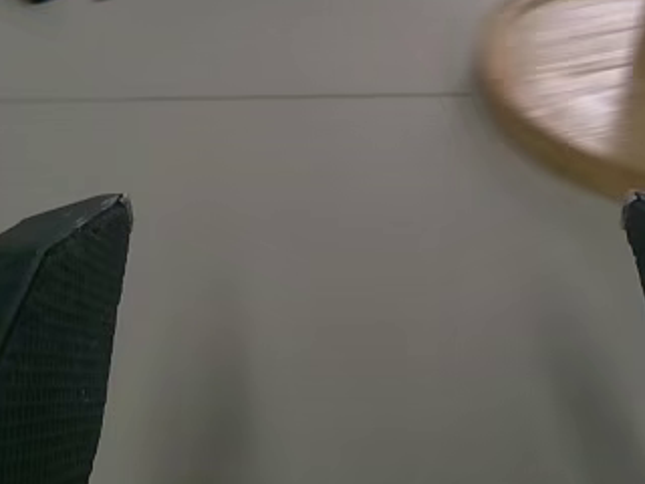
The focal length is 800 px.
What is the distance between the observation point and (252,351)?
16.6cm

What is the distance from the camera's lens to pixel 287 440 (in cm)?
15.0

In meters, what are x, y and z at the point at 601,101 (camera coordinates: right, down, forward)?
(0.080, -0.041, 0.228)

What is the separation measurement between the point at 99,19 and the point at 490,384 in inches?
7.80

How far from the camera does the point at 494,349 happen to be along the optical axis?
160 millimetres

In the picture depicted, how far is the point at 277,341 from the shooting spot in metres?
0.167

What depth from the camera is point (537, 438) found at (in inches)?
5.42

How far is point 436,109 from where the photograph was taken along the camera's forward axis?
0.233 metres

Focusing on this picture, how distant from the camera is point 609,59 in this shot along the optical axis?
0.807ft

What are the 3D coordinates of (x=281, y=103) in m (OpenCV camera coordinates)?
(-0.012, -0.042, 0.236)

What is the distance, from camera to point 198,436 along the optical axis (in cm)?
15.0

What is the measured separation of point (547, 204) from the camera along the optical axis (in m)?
0.202

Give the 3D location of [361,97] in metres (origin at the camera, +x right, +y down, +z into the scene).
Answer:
(0.012, -0.044, 0.238)
